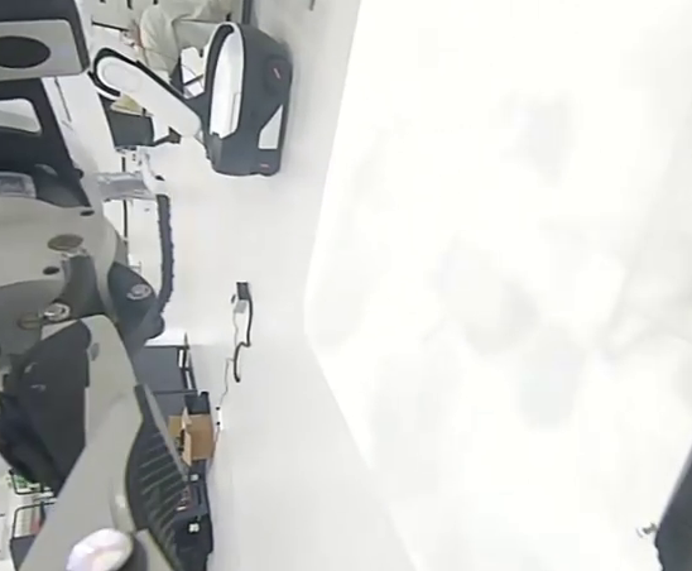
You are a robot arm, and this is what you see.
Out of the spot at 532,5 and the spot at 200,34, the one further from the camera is the spot at 200,34.
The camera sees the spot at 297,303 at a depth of 9.8 feet.
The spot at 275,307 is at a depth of 10.9 feet.
